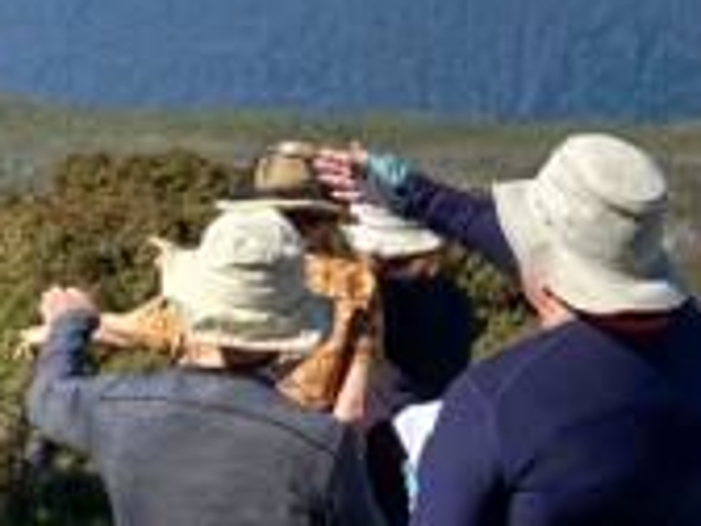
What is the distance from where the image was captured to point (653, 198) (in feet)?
11.1

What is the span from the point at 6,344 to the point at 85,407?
9025mm

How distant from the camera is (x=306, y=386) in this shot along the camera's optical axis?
4558 millimetres

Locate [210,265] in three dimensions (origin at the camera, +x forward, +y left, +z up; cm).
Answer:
(392, 29, 0)

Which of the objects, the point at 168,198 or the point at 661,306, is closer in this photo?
the point at 661,306

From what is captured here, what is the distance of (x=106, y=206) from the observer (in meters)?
14.9

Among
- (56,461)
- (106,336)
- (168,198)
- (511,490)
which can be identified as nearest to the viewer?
(511,490)

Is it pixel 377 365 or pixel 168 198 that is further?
pixel 168 198

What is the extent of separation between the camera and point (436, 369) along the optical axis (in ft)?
16.9

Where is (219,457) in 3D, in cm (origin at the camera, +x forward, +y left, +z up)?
(384, 26, -39)

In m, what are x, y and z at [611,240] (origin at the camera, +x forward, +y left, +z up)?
(3.35, -0.48, 0.04)

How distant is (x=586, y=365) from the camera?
11.0 ft

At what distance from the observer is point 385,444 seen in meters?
4.73

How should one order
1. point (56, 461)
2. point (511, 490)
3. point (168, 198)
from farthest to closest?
point (168, 198)
point (56, 461)
point (511, 490)

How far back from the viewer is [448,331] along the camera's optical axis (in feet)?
16.9

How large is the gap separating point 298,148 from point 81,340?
91 centimetres

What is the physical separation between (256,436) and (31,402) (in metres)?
0.62

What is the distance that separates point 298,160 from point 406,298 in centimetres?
53

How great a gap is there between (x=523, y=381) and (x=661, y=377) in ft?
0.90

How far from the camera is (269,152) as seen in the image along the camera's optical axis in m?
4.95

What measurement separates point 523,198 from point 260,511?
2.83ft

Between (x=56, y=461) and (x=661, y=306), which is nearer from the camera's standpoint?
(x=661, y=306)

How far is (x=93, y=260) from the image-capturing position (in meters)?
13.6
